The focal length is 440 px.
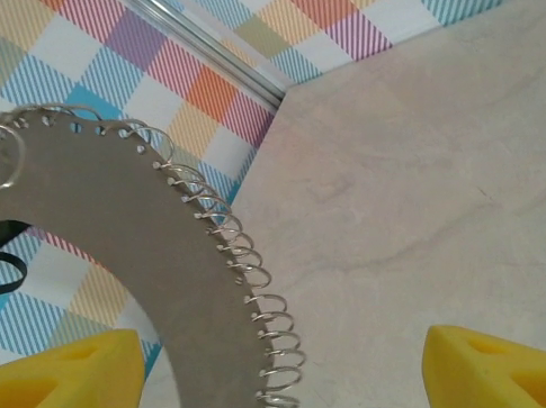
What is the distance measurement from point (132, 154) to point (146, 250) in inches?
1.35

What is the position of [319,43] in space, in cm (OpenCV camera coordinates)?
(7.8, -27.1, 73.2)

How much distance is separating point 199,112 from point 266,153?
0.545 feet

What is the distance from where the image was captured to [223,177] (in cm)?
90.2

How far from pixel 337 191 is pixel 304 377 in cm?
23.6

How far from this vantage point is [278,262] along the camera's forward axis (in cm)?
61.4

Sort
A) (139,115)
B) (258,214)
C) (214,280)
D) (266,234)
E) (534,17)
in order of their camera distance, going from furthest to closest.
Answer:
(139,115) → (258,214) → (266,234) → (534,17) → (214,280)

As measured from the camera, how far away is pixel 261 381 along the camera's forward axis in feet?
0.60

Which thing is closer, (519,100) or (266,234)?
(519,100)

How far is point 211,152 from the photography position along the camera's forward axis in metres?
0.89

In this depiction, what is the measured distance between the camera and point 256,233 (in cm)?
70.6

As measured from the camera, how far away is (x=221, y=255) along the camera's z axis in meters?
0.17

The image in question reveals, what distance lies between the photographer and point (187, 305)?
0.546ft

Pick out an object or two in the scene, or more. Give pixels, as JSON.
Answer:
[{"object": "keyring", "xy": [134, 238]}]

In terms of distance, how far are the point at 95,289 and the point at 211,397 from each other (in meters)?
0.66

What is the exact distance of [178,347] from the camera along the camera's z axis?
17.2cm

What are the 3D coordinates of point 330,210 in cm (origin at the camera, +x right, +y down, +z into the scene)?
(7.5, 0.8, 57.8)

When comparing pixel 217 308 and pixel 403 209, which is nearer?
pixel 217 308
